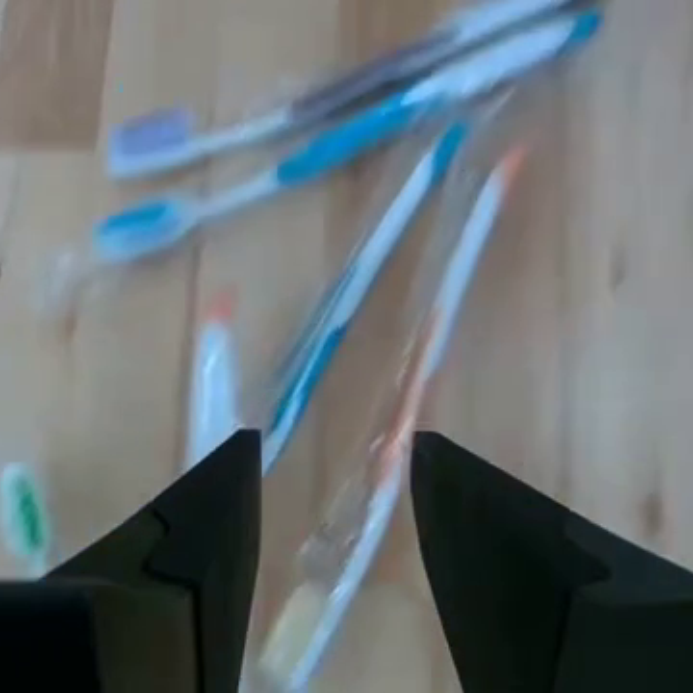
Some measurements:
Measured at the fingertips, my distance to the wrapped toothbrushes at <333, 133> is 0.138 meters.
